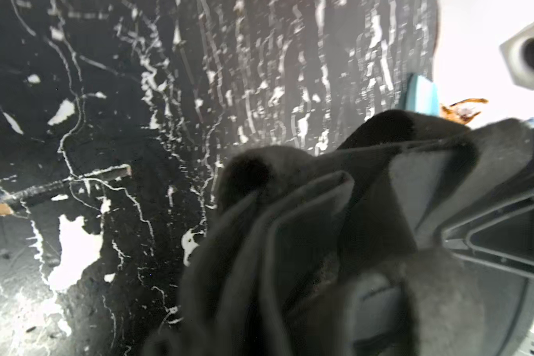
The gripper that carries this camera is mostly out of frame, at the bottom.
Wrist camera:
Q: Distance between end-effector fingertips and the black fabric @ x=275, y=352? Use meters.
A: Roughly 0.035 metres
